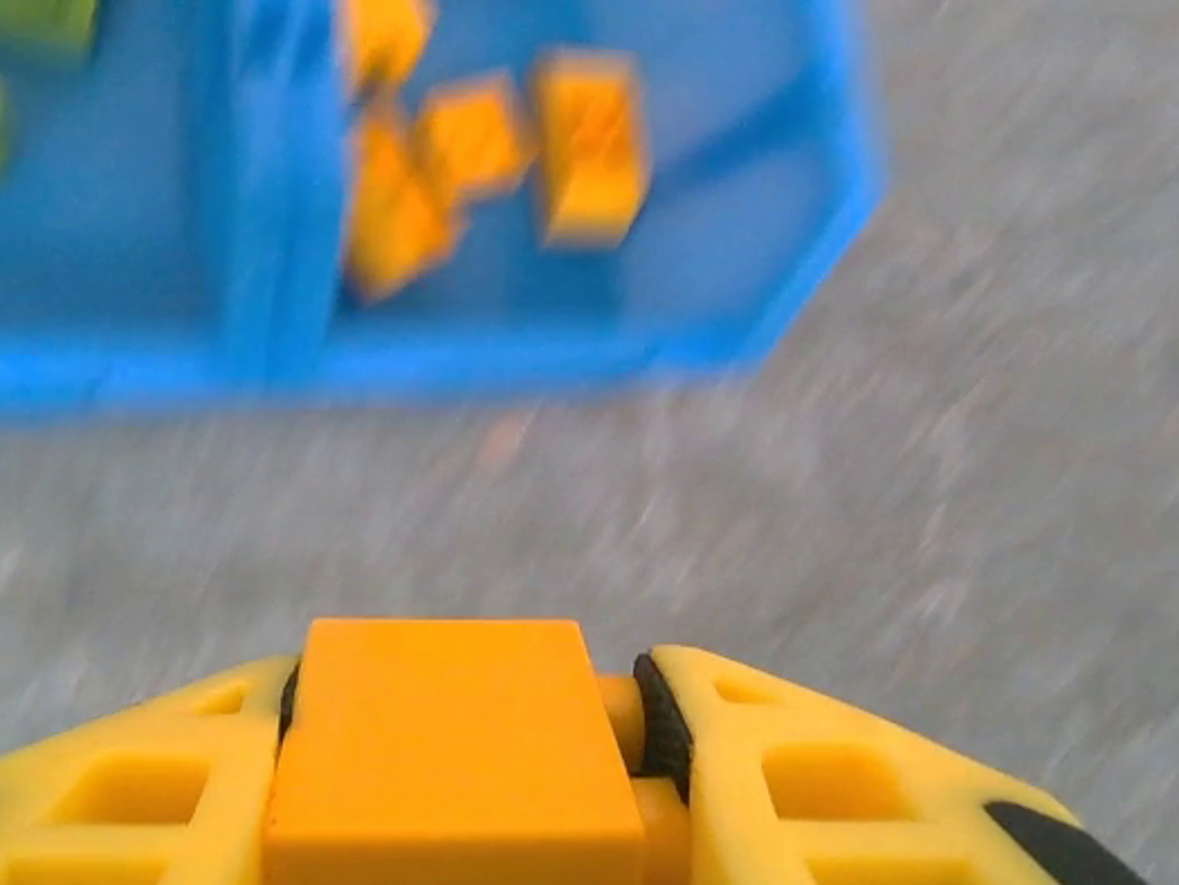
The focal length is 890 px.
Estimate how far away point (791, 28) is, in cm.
24.6
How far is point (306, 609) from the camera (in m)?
0.273
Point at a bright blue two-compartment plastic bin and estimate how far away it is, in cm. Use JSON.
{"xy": [25, 380], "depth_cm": 20.3}
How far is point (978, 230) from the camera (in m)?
0.404
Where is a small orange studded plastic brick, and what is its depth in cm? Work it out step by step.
Location: (448, 787)
Edge pixels: (277, 765), (625, 765)
Apparent size = 625 - 277 = 348 px
True size ≈ 2.7 cm
Distance from the camera = focal length × true size / apparent size = 890 × 2.7 / 348 = 6.9 cm
